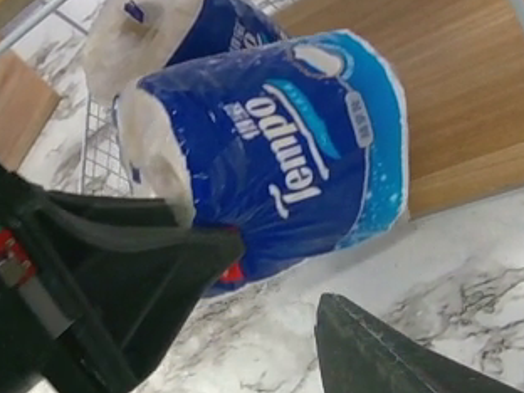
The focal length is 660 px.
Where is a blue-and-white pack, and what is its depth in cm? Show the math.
Pixel: (288, 135)
Endpoints: (158, 192), (403, 110)
Size in the image = sqrt((403 - 158)^2 + (192 - 110)^2) = 258 px
Actual size: about 11.5 cm
Depth = focal length * actual size / size in the image = 660 * 11.5 / 258 = 29.4 cm
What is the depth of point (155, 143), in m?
0.285
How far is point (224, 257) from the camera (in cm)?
27.7
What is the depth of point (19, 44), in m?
0.798
